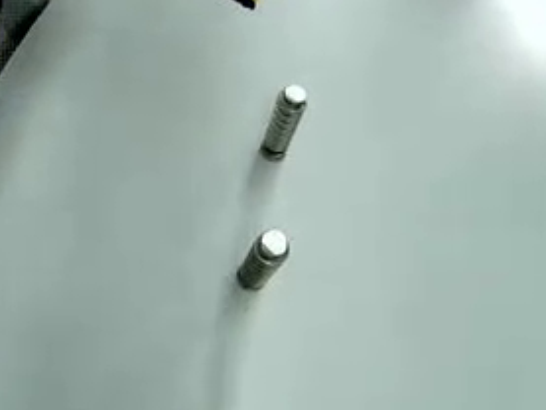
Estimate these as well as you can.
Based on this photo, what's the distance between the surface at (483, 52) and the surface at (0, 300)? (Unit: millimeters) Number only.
463
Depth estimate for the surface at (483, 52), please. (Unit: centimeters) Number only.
37.3
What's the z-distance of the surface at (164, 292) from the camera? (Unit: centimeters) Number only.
21.4
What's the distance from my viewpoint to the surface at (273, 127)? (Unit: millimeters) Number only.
236
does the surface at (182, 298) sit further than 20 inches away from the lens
no
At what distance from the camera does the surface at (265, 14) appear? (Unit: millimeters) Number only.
320
